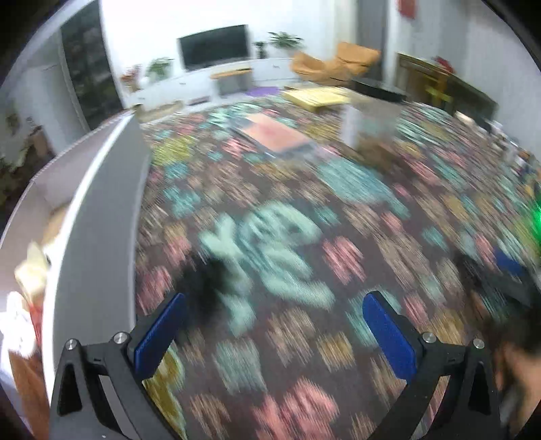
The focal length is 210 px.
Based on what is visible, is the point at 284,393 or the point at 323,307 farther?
the point at 323,307

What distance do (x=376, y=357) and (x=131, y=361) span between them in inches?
6.18

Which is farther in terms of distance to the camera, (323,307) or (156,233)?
(156,233)

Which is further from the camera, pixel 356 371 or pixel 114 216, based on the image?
pixel 114 216

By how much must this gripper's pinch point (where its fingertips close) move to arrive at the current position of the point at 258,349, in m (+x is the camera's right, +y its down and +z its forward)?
(-0.011, 0.052, 0.006)

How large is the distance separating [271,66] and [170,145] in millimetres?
2517

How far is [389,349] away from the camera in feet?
0.233

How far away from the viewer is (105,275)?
13.7 cm

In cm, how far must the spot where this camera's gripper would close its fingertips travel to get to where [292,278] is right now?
4.5

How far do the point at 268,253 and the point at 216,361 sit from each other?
104 millimetres

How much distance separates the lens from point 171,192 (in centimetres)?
24.8

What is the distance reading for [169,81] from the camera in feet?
6.103

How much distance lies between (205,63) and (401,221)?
2.898m

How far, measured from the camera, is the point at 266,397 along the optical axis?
114mm

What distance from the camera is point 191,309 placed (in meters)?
0.157

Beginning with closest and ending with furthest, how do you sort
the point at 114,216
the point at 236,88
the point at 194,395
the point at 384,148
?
the point at 194,395 → the point at 114,216 → the point at 384,148 → the point at 236,88

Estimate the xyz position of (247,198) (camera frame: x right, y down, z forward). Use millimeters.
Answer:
(-29, -38, 232)

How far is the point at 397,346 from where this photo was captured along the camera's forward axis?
6.5cm

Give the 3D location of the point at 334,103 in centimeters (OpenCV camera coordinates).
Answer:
(13.6, -28.7, 38.6)

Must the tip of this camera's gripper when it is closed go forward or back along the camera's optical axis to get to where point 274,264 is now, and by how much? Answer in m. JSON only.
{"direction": "forward", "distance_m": 0.050}

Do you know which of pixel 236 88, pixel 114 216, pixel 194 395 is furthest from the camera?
pixel 236 88

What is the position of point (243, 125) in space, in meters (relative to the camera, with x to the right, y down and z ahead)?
(-0.054, -0.192, 0.336)

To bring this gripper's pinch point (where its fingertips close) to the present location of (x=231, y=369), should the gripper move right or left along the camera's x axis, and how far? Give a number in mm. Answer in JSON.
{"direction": "left", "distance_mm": 31}

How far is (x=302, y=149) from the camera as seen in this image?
29.0cm

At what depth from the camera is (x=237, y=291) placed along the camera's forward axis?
0.167 meters

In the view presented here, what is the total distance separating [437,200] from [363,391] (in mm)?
250

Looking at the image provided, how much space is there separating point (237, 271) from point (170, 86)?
9.361 ft
